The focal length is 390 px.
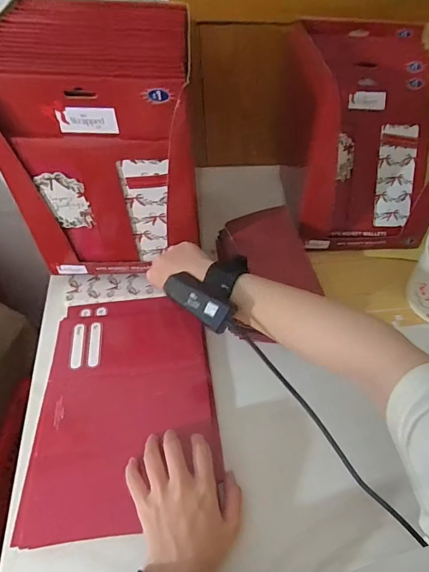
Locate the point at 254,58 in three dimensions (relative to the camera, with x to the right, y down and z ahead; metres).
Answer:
(0.068, -0.346, 0.656)

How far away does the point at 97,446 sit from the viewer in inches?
16.33

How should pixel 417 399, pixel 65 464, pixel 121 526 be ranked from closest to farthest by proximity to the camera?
1. pixel 417 399
2. pixel 121 526
3. pixel 65 464

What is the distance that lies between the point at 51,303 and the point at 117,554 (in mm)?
327

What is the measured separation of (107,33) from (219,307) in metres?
0.289

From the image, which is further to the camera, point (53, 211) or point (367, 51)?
point (367, 51)

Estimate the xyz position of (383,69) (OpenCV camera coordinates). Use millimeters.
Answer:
(253, -314, 597)

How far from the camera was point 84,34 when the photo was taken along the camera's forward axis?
1.407 ft

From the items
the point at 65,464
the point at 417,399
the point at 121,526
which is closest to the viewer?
the point at 417,399

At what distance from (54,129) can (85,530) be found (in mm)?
391

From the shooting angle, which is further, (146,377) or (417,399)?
(146,377)

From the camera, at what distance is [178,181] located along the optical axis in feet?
1.512

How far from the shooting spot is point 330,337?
336 millimetres

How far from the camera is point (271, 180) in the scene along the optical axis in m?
0.777

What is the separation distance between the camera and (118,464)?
1.326 feet

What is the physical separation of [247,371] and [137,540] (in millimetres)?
208

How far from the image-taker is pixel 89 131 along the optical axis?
0.435 metres

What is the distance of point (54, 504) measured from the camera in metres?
0.377

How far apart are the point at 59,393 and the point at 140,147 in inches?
11.04

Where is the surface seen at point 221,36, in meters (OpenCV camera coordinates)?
(0.016, -0.369, 0.647)

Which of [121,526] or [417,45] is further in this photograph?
[417,45]

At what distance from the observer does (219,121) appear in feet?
2.414

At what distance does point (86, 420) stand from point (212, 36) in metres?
0.582
